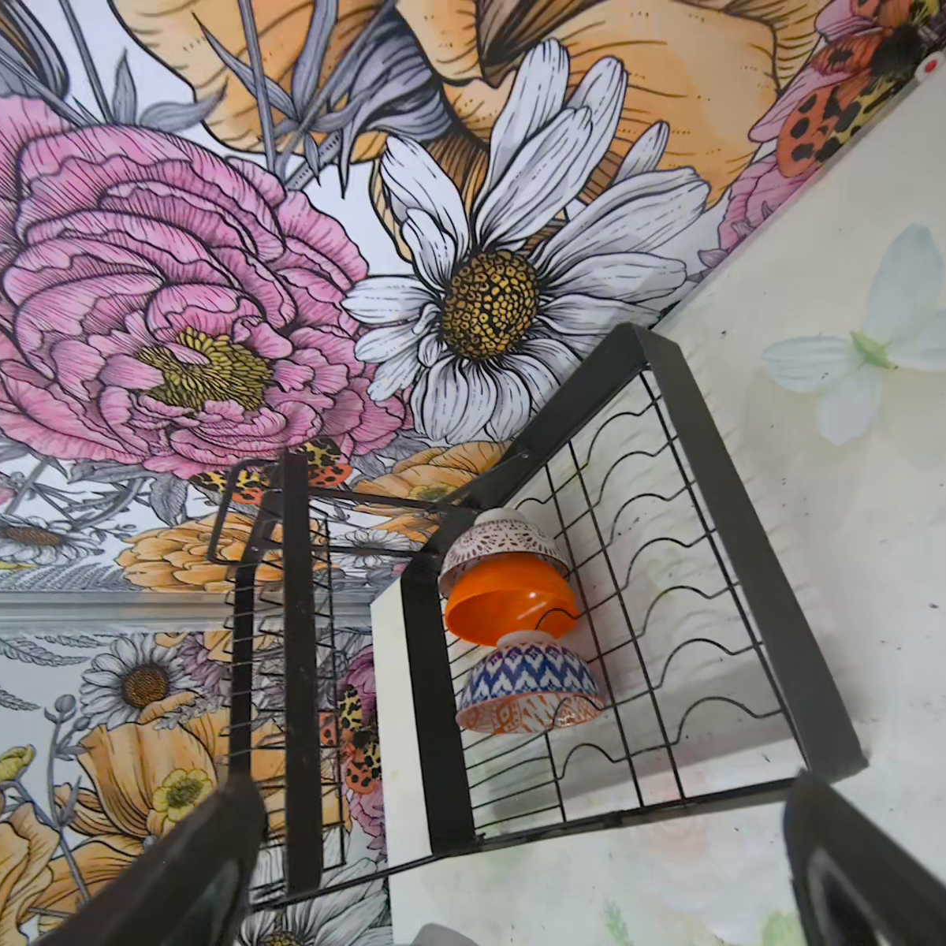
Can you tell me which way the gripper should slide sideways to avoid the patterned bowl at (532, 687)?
left

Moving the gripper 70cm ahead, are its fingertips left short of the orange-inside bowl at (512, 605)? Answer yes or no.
no

